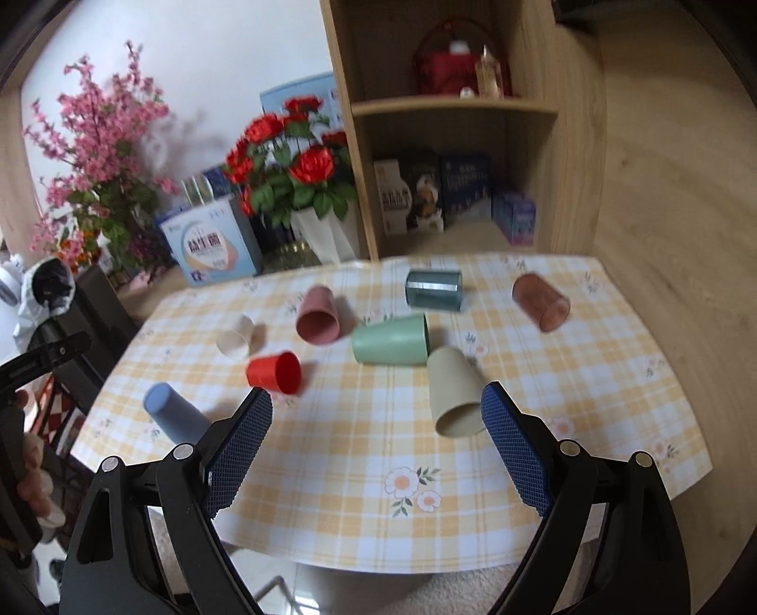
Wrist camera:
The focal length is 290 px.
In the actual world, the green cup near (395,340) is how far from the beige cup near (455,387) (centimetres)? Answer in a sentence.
The distance from the green cup near (395,340) to the beige cup near (455,387) is 11.3 cm.
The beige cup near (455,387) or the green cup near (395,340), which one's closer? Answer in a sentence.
Weighing the green cup near (395,340) against the beige cup near (455,387) for camera distance, the nearer is the beige cup.
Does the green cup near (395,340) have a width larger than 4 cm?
Yes.
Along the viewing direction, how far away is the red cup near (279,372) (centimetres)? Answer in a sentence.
Measured from the camera, the red cup near (279,372) is 39.4 cm away.
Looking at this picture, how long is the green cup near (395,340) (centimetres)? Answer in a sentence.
The estimate for the length of the green cup near (395,340) is 10.7 cm.
